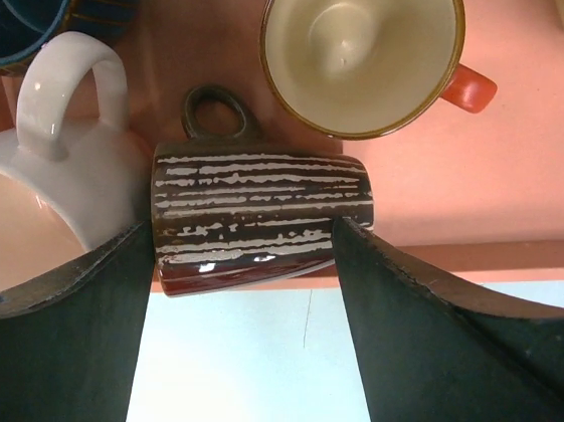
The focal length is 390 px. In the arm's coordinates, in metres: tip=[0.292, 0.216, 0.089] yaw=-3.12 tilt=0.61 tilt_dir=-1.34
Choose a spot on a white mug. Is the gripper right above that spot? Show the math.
White mug: at (17, 201)
Going straight down, the gripper lands at: (243, 227)
Gap right in the image ≈ -0.115 m
Gap up in the image ≈ -0.003 m
Image right, in the arm's axes = (cos(yaw), sin(yaw)) = (cos(-3.12), sin(-3.12)) = (-1.000, -0.022)
Image up, in the arm's axes = (-sin(yaw), cos(yaw)) = (0.022, -1.000)
Move = gap right × image right + gap up × image up = -0.115 × (-1.000, -0.022) + (-0.003) × (0.022, -1.000) = (0.115, 0.006) m
New position = tip + move = (0.292, 0.216) + (0.115, 0.006) = (0.407, 0.222) m
Distance to move = √(0.115² + 0.006²) = 0.115 m
Lined up (within 0.02 m)? 0.115 ≥ 0.02, so no
